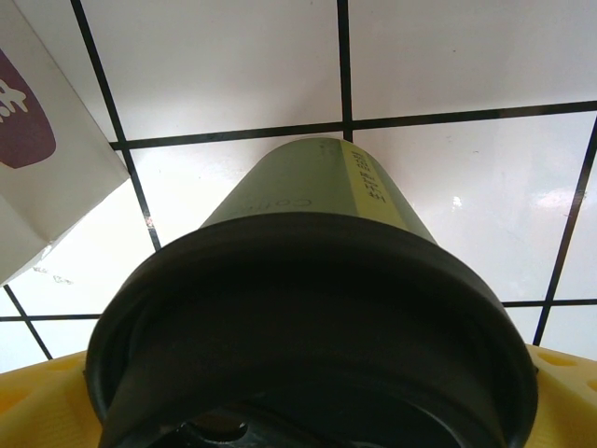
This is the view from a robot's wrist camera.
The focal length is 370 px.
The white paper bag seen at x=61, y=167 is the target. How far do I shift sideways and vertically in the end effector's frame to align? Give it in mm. 93 mm to the left, 31 mm up.
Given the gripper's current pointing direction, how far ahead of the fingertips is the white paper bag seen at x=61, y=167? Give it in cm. 6.6 cm.
